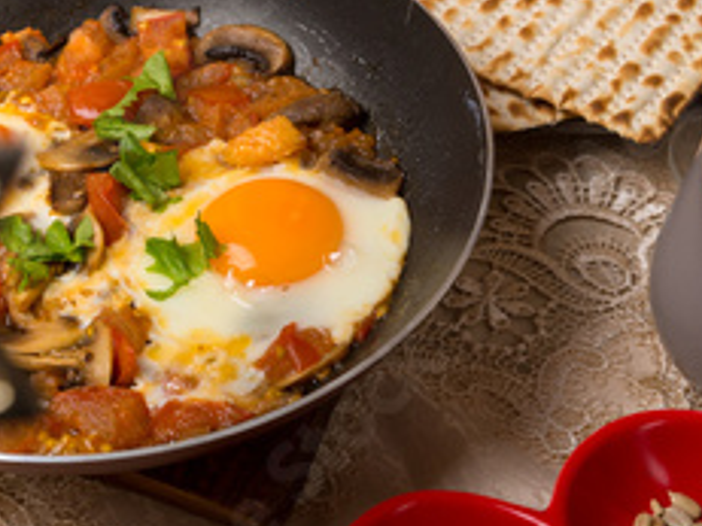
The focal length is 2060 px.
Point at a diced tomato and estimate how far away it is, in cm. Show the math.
Pixel: (104, 415)
Opposite edges: (50, 402), (153, 427)
Apparent size = √((153 - 50)² + (427 - 402)²) = 106 px
True size ≈ 3.0 cm
Depth = focal length · true size / apparent size = 2060 · 3.0 / 106 = 58.3 cm
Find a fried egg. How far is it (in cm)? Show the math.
Pixel: (256, 272)
Opposite edges: (80, 296), (405, 208)
Apparent size = √((405 - 80)² + (296 - 208)²) = 337 px
True size ≈ 10.4 cm
Depth = focal length · true size / apparent size = 2060 · 10.4 / 337 = 63.6 cm
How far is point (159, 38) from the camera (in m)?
0.715
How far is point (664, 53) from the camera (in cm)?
68.6
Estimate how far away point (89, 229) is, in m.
0.636
